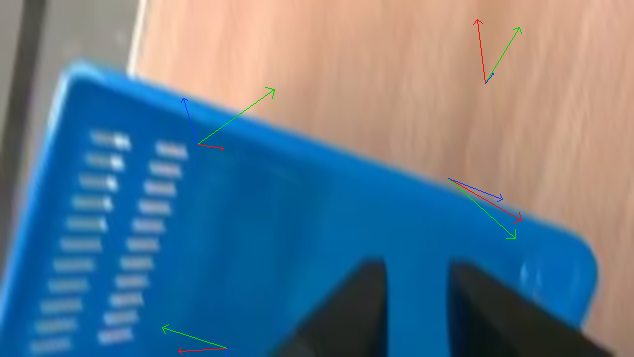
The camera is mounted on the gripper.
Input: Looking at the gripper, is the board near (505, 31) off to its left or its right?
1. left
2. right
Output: 2
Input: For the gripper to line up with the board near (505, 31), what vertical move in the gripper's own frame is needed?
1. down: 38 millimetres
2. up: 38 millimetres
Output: 2
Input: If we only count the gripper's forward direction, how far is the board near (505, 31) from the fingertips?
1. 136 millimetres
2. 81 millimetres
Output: 2
